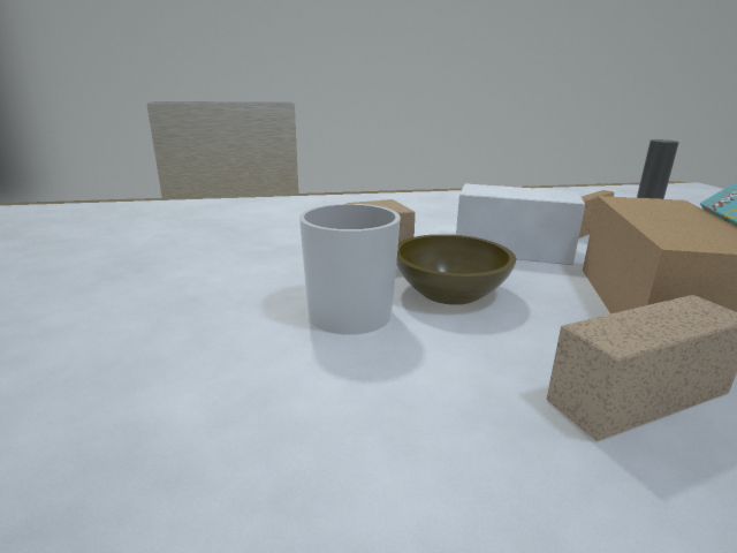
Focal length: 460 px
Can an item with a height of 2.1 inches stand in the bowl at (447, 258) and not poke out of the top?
no
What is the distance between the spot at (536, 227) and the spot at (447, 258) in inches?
3.2
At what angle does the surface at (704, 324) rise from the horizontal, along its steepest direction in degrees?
0
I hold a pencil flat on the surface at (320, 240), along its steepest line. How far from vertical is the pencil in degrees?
2
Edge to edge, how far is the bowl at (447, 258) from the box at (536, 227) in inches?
1.5
